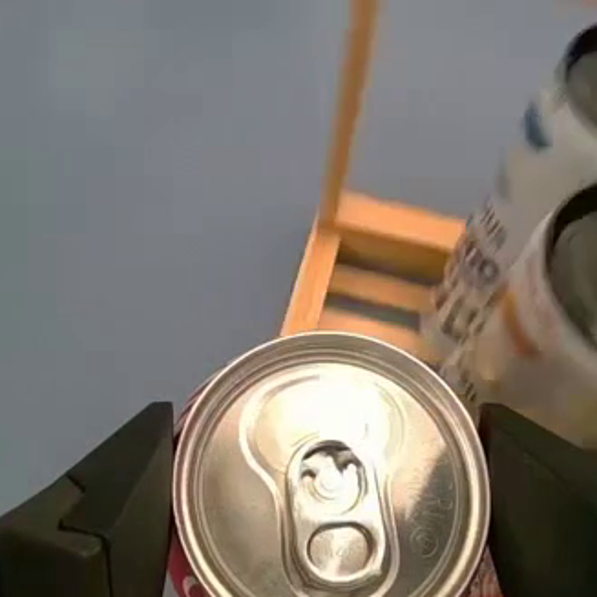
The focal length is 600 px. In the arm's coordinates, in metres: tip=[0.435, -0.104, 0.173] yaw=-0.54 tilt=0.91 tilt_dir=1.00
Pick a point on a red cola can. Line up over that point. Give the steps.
Red cola can: at (327, 493)
Spot straight below the gripper: (322, 433)
Offset right in the image ~ 0.000 m
Offset up in the image ~ -0.013 m
Image right, in the arm's axes = (cos(yaw), sin(yaw)) = (cos(-0.54), sin(-0.54)) = (0.858, -0.514)
Image up, in the arm's axes = (-sin(yaw), cos(yaw)) = (0.514, 0.858)
Move = offset right * image right + offset up * image up = 0.000 * (0.858, -0.514) + (-0.013) * (0.514, 0.858) = (-0.007, -0.011) m
New position = tip + move = (0.435, -0.104) + (-0.007, -0.011) = (0.428, -0.115) m
Length of the move = sqrt((-0.007)**2 + (-0.011)**2) = 0.013 m
Lined up before the move (within 0.02 m)? 0.013 < 0.02, so yes
